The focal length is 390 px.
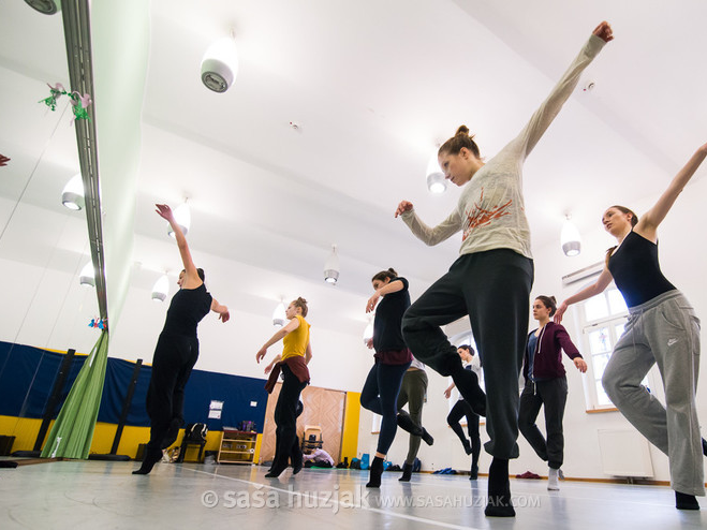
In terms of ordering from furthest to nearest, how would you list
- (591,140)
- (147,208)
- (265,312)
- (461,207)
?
(265,312)
(147,208)
(591,140)
(461,207)

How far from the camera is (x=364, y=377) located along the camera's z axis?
41.7 ft

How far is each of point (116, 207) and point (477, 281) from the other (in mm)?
5025

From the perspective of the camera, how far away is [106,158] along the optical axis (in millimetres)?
3772

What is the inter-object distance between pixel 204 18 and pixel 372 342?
3484 millimetres

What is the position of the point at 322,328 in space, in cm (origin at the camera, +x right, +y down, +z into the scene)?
(-95, 198, 1233)

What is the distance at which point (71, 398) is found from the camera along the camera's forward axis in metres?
5.59

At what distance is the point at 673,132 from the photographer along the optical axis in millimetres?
4701

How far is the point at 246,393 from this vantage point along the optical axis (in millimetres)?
10846

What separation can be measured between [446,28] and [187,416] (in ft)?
32.9

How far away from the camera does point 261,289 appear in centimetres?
993

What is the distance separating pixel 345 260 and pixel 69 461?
5.14m

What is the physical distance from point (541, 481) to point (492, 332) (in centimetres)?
530

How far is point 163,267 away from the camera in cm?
927

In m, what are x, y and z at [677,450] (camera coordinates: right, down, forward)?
(1.22, 0.70, 1.44)

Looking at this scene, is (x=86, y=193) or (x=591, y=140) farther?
(x=591, y=140)

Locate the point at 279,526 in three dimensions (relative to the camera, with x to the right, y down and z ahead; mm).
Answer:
(-140, 497, 757)

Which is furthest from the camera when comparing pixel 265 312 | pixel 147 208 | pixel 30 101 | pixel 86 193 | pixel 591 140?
pixel 265 312

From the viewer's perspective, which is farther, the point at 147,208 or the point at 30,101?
the point at 147,208

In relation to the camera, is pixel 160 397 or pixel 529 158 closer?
pixel 160 397

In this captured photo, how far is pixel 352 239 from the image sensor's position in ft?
24.0

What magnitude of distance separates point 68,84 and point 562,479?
7.07m

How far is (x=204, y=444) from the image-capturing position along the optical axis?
9700 mm
